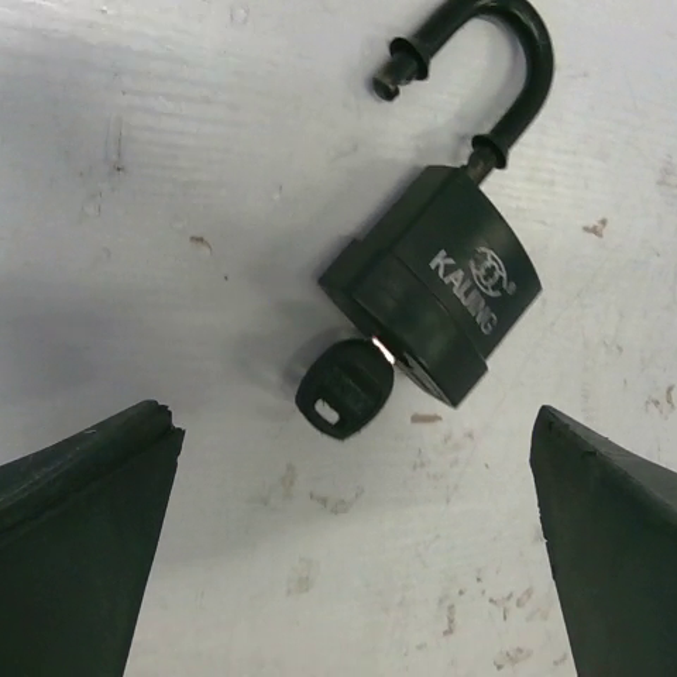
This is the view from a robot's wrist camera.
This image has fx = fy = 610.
- If a loop walks image rows from top to bottom, which of the shackle @ (411, 50) or the black padlock @ (432, 282) does it hit last?
- the black padlock
- With a gradient filter shading the lower part of the frame, which of the black padlock @ (432, 282) or the shackle @ (411, 50) receives heavier shading?
- the black padlock
